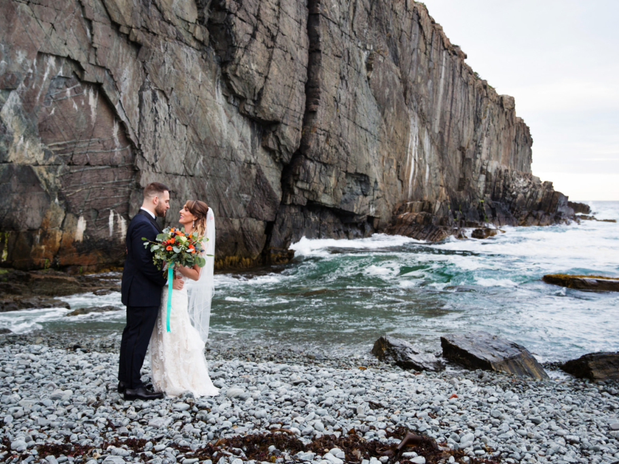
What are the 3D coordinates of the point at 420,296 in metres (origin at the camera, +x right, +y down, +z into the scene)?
(3.42, 1.98, 14.60)

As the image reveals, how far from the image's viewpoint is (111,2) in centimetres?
1580

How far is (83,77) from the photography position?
1526 centimetres

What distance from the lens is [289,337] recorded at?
387 inches

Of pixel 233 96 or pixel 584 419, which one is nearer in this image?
pixel 584 419

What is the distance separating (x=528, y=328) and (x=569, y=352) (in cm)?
169

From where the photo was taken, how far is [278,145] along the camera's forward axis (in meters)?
22.2

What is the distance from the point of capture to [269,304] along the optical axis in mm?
13296

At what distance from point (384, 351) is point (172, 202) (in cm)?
1204

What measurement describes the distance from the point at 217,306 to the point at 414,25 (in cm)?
3044

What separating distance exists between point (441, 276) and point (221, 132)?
10.4m

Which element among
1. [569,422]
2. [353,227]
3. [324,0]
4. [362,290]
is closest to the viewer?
[569,422]

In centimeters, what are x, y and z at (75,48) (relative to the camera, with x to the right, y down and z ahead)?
(-730, -573, 1499)

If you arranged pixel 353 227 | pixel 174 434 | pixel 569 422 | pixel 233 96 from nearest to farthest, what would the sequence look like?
pixel 174 434, pixel 569 422, pixel 233 96, pixel 353 227

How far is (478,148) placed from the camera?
4804 centimetres

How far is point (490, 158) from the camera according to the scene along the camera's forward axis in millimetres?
52571

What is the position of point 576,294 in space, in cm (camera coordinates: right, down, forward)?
(834, 195, 1479)

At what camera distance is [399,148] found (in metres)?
34.5

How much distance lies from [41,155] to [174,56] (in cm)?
620

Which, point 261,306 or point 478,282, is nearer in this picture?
point 261,306

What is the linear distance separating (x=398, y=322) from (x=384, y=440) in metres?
6.94

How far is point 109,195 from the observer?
16099 mm

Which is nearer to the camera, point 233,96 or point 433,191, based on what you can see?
point 233,96
